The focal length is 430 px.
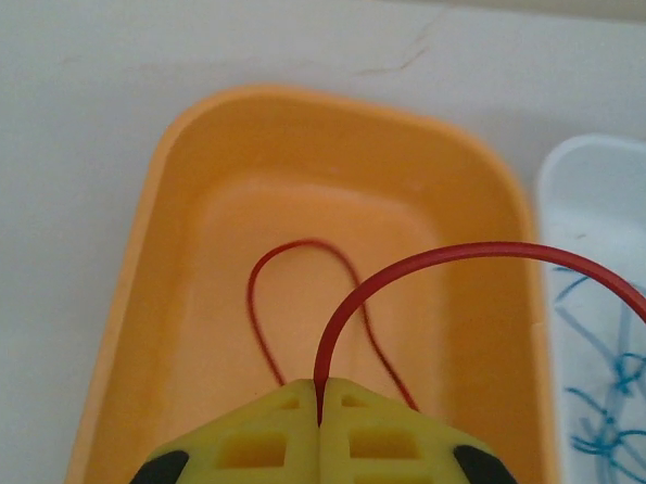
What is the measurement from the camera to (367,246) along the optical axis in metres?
0.237

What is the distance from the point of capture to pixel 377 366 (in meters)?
0.216

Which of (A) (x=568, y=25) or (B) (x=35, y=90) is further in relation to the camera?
(A) (x=568, y=25)

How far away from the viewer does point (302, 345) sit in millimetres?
211

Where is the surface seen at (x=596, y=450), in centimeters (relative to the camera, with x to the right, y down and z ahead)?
(14.7, 11.2, 22.9)

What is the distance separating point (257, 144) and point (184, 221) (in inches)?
2.01

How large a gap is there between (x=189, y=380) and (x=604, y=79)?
0.371m

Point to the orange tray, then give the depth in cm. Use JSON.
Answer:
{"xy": [151, 267], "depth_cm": 16.1}

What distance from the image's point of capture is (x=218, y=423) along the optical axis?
7.2 cm

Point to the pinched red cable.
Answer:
[489,246]

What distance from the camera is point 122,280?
144mm

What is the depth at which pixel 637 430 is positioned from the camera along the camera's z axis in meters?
0.239

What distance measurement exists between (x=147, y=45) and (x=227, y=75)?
0.166ft

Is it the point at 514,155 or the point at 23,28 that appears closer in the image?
the point at 23,28

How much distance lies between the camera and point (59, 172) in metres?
0.216

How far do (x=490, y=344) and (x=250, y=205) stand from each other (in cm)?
13.7

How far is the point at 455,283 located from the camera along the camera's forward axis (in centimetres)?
23.2

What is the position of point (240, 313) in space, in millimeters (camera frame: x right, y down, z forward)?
(-41, 35, 209)

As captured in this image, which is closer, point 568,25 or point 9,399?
point 9,399
